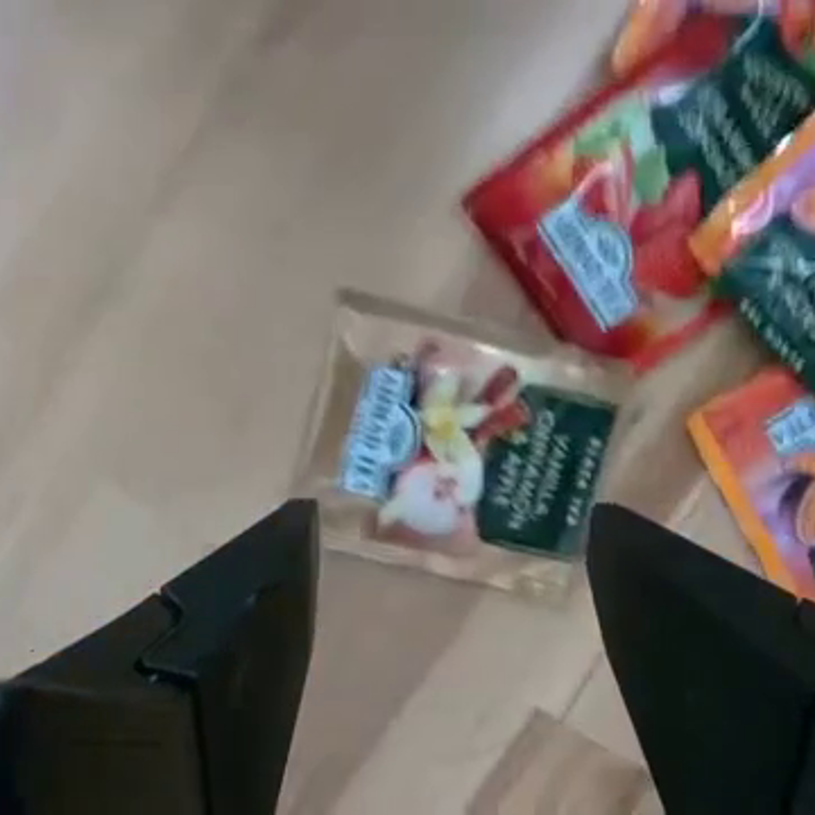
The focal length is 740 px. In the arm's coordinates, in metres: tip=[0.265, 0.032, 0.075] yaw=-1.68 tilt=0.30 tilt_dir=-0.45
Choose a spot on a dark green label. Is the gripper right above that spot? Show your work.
Dark green label: pixel (544, 460)
Where the gripper would land: (410, 469)
Gap right in the picture ≈ 0.034 m
Gap up in the picture ≈ 0.002 m
Picture right, in the arm's axes = (cos(yaw), sin(yaw)) = (cos(-1.68), sin(-1.68)) = (-0.109, -0.994)
Picture up, in the arm's axes = (-sin(yaw), cos(yaw)) = (0.994, -0.109)
Move = gap right × picture right + gap up × picture up = 0.034 × (-0.109, -0.994) + 0.002 × (0.994, -0.109) = (-0.002, -0.034) m
Target = tip + move = (0.265, 0.032) + (-0.002, -0.034) = (0.263, -0.002) m
Length of the move = √((-0.002)² + (-0.034)²) = 0.034 m
Lined up (within 0.02 m)? 0.034 ≥ 0.02, so no
